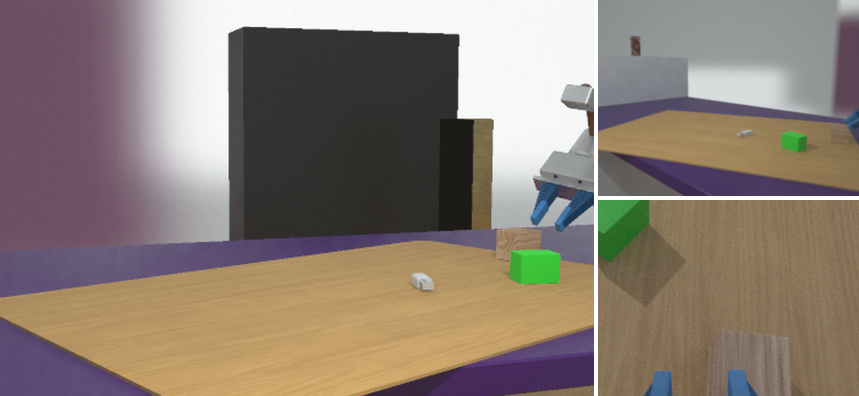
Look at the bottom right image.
Distance and direction, both horizontal and vertical, from the gripper's aim to the block at (608, 218) in cm? Roughly is fine. Answer: Left by 6 cm; up by 6 cm
quick check: the cube at (758, 367) left or right of the tool tip Answer: Right
The block at (608, 218): how far in front of the fingers, along the direction the hand points in cm? Roughly is fine. Answer: About 8 cm
